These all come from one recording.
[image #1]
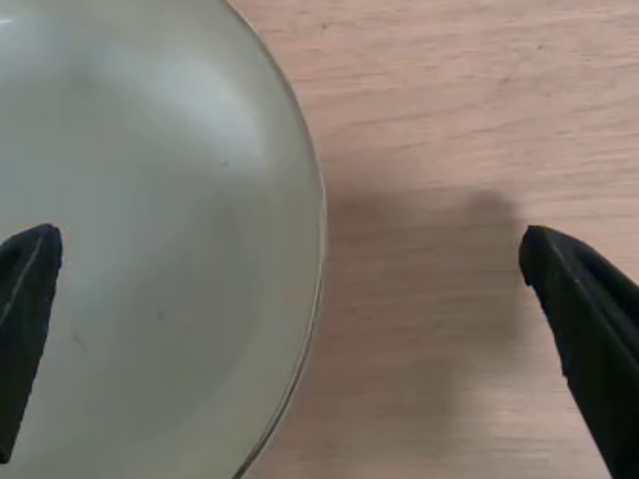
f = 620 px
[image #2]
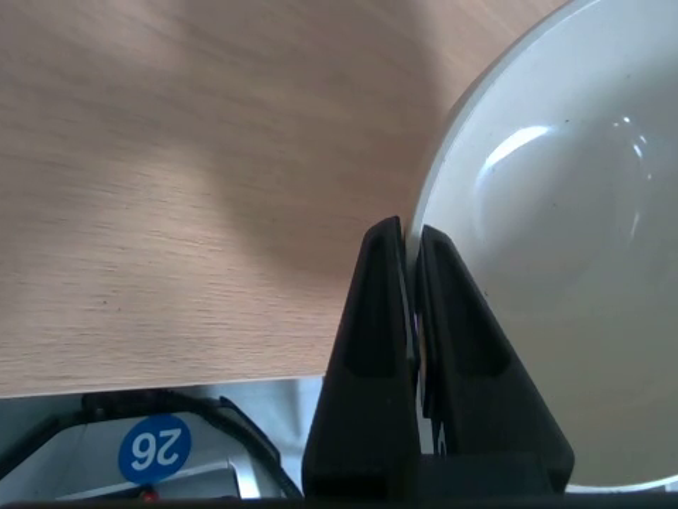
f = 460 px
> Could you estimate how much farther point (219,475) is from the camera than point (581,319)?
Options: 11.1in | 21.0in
21.0in
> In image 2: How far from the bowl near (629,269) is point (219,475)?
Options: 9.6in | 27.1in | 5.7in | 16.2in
27.1in
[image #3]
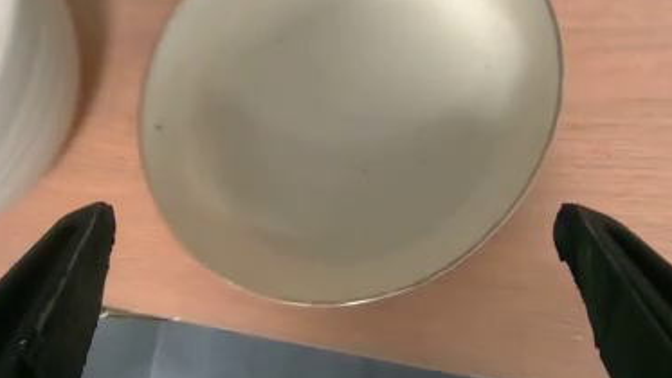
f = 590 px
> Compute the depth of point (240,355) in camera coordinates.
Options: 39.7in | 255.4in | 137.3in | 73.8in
39.7in
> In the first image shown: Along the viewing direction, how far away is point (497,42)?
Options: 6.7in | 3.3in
6.7in
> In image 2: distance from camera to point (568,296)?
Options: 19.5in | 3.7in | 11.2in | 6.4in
6.4in
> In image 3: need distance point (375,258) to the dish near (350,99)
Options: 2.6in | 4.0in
2.6in
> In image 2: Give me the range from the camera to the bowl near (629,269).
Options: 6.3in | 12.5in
6.3in
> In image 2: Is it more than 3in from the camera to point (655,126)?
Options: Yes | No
Yes
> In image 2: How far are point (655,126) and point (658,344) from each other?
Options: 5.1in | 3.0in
3.0in
